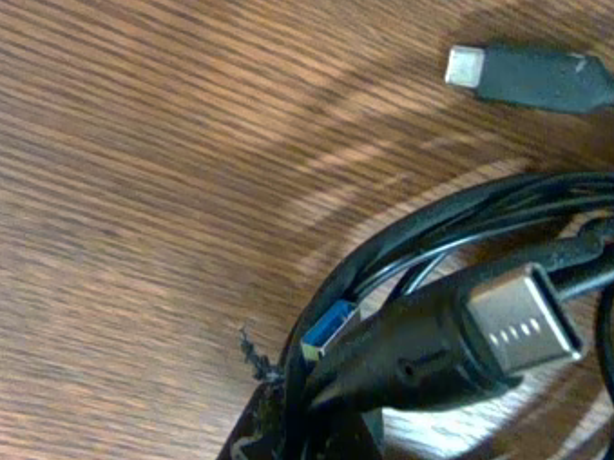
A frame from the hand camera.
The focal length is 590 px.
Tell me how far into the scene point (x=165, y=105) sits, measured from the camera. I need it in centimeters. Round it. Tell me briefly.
From where the picture was taken, point (x=165, y=105) is about 11 centimeters away.
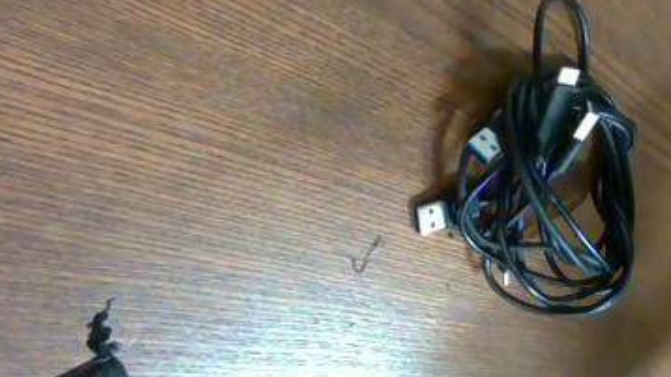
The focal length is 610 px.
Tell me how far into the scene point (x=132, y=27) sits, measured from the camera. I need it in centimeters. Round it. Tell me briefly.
From where the picture was taken, point (x=132, y=27) is about 19 centimeters away.
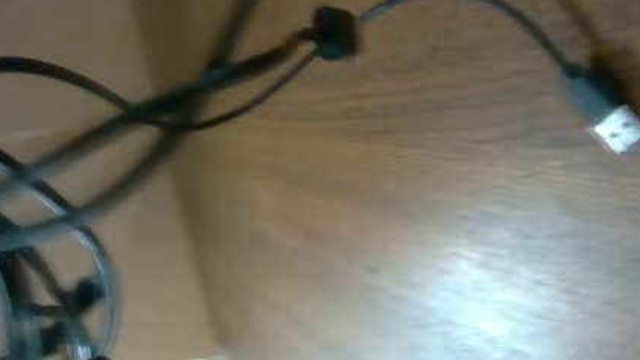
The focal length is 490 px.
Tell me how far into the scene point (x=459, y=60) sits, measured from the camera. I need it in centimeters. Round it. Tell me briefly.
From where the picture was taken, point (x=459, y=60) is about 22 centimeters away.
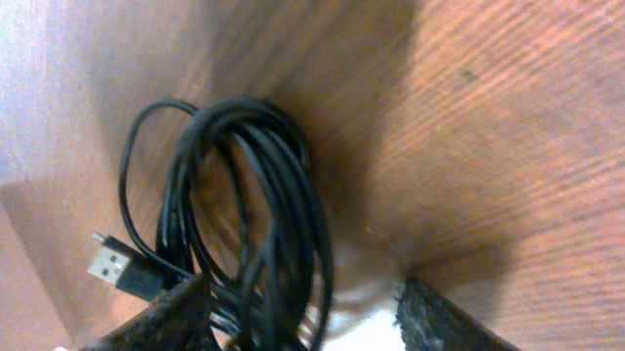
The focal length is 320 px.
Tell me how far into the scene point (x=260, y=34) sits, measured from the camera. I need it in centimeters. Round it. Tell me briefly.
From where the picture was taken, point (x=260, y=34) is about 10 centimeters away.
